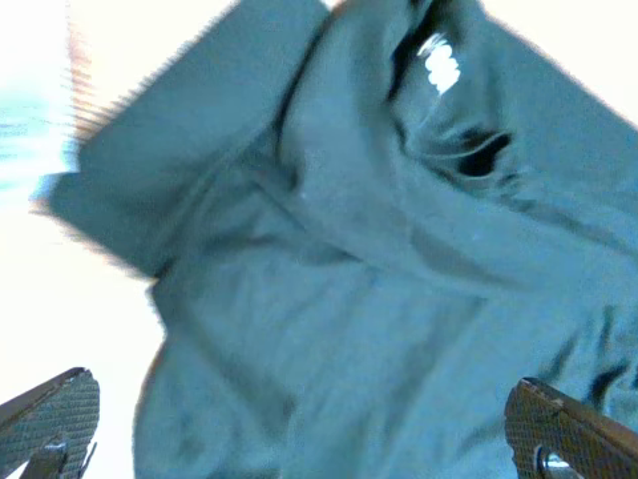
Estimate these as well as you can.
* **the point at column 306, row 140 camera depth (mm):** 262
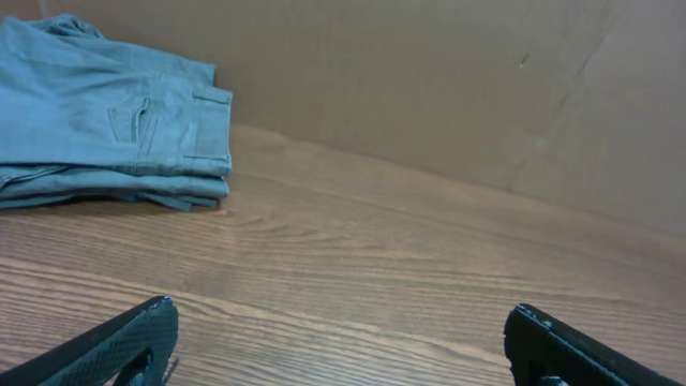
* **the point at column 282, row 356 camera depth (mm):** 261
